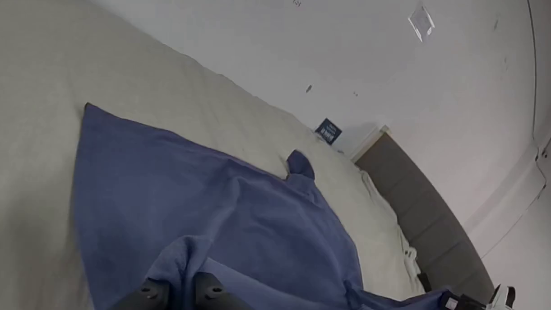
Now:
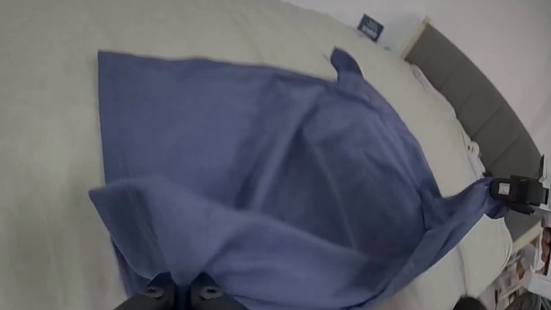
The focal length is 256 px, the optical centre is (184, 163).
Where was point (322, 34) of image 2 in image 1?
[282, 135]
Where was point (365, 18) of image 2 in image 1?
[326, 122]
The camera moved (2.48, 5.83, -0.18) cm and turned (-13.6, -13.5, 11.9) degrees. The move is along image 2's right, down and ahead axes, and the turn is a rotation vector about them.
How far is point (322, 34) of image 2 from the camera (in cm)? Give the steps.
Match in image 1: (282, 135)
Lens distortion: too large to triangulate
Depth ~ 68.9 cm
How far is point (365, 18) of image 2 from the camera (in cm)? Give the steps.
Match in image 1: (326, 122)
Lens distortion: too large to triangulate
Depth ~ 98.1 cm
